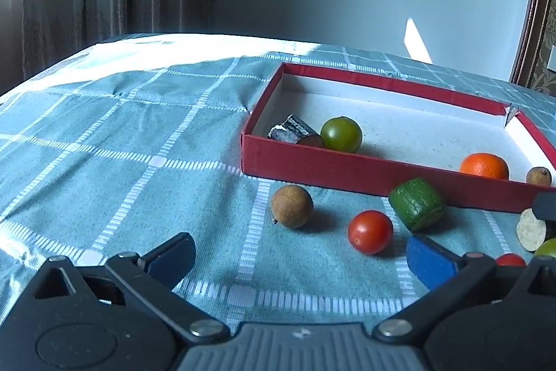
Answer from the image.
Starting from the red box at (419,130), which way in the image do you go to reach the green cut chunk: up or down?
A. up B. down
B.
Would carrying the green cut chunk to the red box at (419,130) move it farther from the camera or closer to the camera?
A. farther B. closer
A.
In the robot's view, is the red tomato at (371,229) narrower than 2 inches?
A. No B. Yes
B.
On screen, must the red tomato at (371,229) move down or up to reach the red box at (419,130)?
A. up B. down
A.
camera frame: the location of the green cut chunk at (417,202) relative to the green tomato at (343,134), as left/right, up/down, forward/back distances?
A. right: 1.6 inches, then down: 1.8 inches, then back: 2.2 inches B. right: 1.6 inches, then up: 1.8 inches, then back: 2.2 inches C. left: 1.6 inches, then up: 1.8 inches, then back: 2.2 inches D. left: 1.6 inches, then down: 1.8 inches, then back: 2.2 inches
A.
